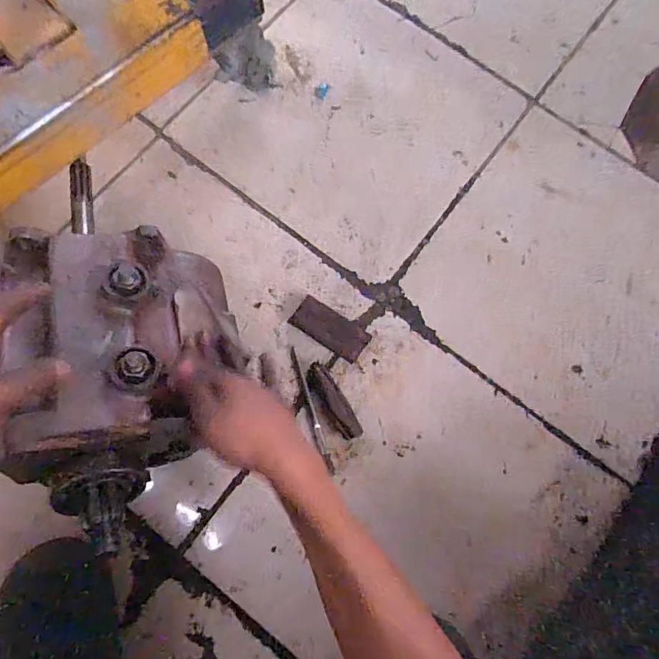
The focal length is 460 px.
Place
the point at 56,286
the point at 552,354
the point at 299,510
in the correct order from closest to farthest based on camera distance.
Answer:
the point at 299,510, the point at 56,286, the point at 552,354

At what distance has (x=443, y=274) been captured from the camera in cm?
62.9

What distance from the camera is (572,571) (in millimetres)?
539

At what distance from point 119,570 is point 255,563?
0.511 ft

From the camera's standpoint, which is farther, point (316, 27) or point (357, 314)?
point (316, 27)

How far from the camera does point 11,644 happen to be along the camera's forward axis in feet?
1.608

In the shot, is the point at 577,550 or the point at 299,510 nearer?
the point at 299,510

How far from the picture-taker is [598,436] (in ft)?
1.953

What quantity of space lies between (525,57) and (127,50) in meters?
0.573

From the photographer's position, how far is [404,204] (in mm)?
655

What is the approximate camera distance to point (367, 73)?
28.03 inches

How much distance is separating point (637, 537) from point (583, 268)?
343 millimetres

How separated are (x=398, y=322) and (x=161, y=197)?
37.2 cm

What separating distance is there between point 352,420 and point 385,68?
537mm

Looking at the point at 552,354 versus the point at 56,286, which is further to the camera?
the point at 552,354

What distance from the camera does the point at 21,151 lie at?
0.495 m

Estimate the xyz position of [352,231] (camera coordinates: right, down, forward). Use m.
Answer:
(0.031, -0.137, 0.645)

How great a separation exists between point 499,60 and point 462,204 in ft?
0.817

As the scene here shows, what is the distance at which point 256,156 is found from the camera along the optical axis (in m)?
0.674

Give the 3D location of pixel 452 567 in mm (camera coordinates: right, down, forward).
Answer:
(145, 280, 546)

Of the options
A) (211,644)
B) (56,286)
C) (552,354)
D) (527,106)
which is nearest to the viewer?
(56,286)

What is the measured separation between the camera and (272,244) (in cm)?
64.2

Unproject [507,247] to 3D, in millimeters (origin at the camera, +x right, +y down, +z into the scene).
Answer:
(251, -115, 652)
